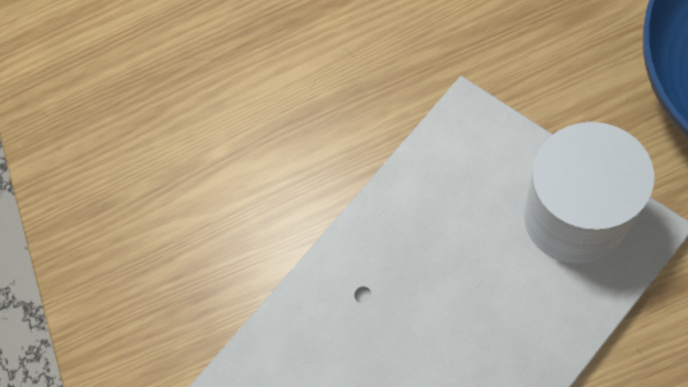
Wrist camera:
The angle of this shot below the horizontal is 66°.
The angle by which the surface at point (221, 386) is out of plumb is 90°.
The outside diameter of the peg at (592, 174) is 1.8 inches.
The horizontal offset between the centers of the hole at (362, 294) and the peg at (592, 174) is 4.0 inches.
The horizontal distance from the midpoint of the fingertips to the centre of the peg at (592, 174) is 5.1 inches.
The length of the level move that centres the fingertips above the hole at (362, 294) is 3.0 inches.
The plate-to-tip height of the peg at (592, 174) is 1.9 inches.
